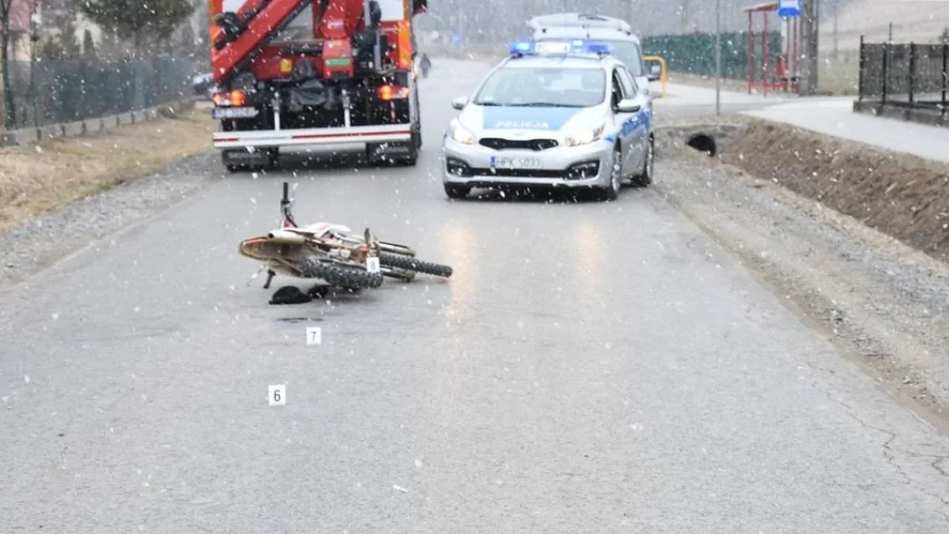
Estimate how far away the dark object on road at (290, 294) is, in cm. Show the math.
Edges: (269, 300), (312, 299)
Actual size ~ 30.4 cm
Size in the image = sqrt((312 - 269)**2 + (300 - 299)**2) = 43 px
Focal length ~ 1560 px
Distance from the camera = focal length * actual size / size in the image = 1560 * 30.4 / 43 = 1102.9 cm
